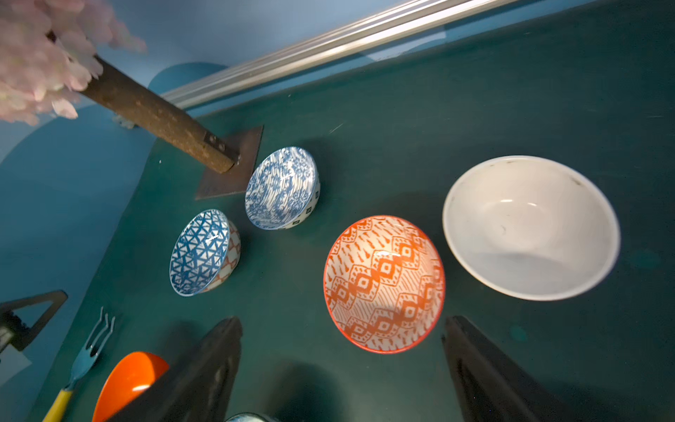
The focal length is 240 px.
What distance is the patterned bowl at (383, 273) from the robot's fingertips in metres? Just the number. 0.187
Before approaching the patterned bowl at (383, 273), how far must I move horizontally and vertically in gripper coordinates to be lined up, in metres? 0.048 right, then 0.102 down
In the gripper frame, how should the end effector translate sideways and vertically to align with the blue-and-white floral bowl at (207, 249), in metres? 0.215 left, then 0.146 down
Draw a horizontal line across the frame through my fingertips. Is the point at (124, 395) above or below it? below
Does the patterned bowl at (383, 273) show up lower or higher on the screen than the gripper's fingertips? higher
